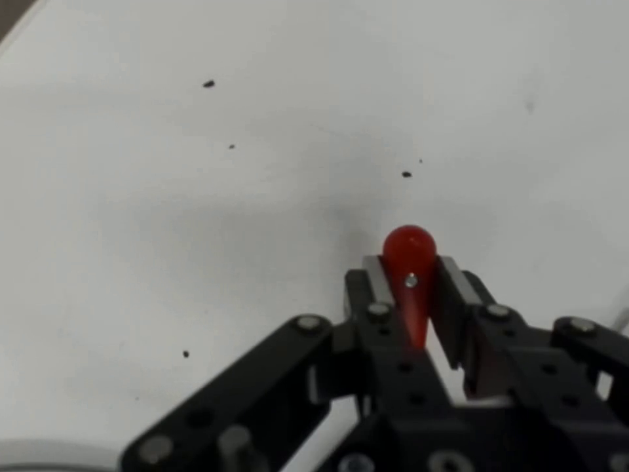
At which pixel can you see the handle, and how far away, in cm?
(409, 243), 16.0 cm

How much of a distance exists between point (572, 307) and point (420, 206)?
9.2 cm

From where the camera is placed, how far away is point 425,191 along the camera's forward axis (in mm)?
193

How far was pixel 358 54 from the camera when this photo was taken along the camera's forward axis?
17.3cm

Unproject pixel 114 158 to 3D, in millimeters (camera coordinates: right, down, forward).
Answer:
(-72, -28, 174)

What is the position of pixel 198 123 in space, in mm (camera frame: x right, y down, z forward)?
(-42, -41, 174)

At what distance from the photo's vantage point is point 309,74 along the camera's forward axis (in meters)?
0.173

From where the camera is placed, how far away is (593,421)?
0.277ft

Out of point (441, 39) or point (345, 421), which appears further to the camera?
point (345, 421)

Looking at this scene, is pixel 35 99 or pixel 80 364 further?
pixel 80 364

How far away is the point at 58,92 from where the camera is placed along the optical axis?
0.539 feet

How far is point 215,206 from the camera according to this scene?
18.4 centimetres

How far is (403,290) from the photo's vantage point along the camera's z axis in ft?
0.531

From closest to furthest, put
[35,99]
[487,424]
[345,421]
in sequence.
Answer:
[487,424]
[35,99]
[345,421]

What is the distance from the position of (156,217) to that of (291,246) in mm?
53

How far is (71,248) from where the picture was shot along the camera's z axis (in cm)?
18.2

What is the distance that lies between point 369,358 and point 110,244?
0.121 metres

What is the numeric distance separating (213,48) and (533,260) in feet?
0.516
